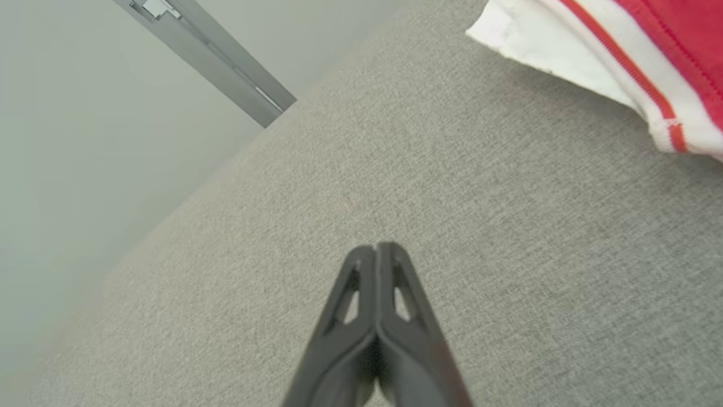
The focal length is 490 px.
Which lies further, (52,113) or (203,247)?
(52,113)

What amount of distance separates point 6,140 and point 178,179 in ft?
0.819

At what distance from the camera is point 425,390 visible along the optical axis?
0.223 feet

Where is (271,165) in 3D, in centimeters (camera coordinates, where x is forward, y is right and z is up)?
(37.5, -6.7, 2.9)

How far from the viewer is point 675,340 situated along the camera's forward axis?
0.458ft

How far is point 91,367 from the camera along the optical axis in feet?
1.269

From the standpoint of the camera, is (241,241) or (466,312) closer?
(466,312)

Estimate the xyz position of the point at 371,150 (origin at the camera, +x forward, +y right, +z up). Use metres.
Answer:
(0.290, 0.006, 0.031)

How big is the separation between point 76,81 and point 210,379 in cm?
59.7

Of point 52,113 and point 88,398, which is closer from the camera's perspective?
point 88,398

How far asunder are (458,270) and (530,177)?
0.047 metres

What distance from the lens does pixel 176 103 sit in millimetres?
747

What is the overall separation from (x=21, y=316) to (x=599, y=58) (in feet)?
3.624

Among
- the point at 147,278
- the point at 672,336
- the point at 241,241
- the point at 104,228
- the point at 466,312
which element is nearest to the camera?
the point at 672,336

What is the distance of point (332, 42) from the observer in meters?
0.746

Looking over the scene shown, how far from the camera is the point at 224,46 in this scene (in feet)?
2.322

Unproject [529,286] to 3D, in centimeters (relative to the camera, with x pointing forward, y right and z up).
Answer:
(17.6, 6.0, -2.9)

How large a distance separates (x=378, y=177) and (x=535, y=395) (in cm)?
14.3

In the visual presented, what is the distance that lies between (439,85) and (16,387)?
54.4cm

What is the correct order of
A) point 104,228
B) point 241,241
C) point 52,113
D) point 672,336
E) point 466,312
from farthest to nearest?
1. point 104,228
2. point 52,113
3. point 241,241
4. point 466,312
5. point 672,336

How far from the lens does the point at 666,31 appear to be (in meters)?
0.156

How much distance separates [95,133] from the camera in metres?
0.748

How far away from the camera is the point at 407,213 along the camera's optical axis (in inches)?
9.37
